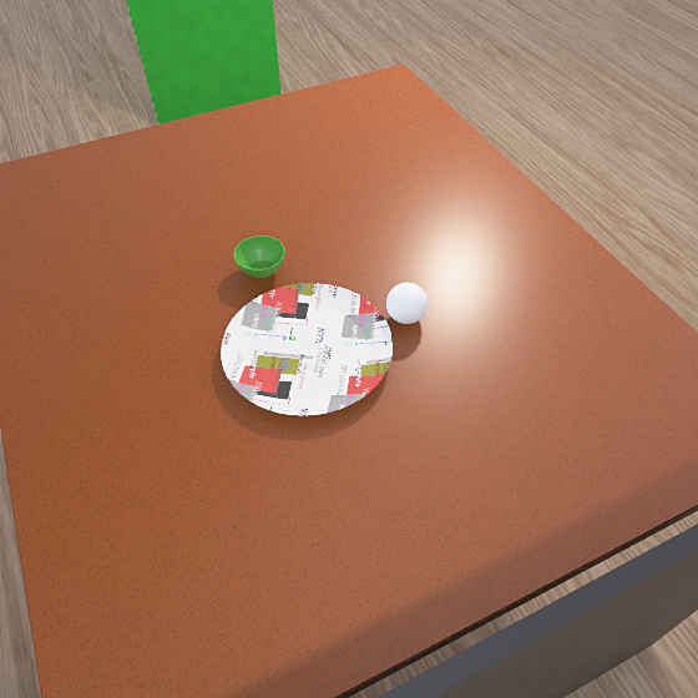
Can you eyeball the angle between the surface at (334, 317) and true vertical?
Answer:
89°.
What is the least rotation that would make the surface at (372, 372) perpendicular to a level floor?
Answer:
69°.
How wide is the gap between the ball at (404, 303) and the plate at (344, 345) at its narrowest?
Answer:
1.0 centimeters.
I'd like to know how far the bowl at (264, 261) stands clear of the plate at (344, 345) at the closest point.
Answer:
3.2 centimeters.
